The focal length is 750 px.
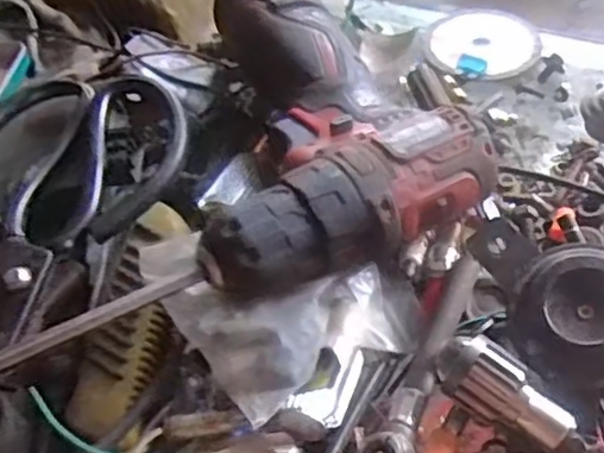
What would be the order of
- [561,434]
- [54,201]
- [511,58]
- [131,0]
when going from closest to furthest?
[561,434] < [54,201] < [511,58] < [131,0]

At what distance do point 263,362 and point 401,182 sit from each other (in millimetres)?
98

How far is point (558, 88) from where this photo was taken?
1.482ft

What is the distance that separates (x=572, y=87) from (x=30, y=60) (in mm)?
327

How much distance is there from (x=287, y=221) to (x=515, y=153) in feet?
0.552

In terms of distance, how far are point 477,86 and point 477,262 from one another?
0.480ft

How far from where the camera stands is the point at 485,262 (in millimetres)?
360

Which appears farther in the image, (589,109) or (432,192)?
(589,109)

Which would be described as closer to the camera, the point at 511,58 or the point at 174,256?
the point at 174,256

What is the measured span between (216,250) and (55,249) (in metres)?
0.081

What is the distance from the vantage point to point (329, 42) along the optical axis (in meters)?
0.412

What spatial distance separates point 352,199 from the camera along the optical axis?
328 millimetres

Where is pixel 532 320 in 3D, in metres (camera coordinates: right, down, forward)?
(0.101, 0.041, 0.320)

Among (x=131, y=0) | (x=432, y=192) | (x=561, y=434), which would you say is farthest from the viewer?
(x=131, y=0)

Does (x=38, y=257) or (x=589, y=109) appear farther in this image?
(x=589, y=109)

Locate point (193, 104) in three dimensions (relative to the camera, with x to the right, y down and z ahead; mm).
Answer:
(-58, -69, 473)

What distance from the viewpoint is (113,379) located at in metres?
0.343

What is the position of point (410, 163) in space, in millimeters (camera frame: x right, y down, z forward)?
(50, -28, 342)

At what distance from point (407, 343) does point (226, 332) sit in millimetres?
81

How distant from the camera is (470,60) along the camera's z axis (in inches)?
18.88

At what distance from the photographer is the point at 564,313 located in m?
0.313

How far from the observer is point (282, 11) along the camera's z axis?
1.409ft

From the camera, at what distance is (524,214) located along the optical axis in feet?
1.244
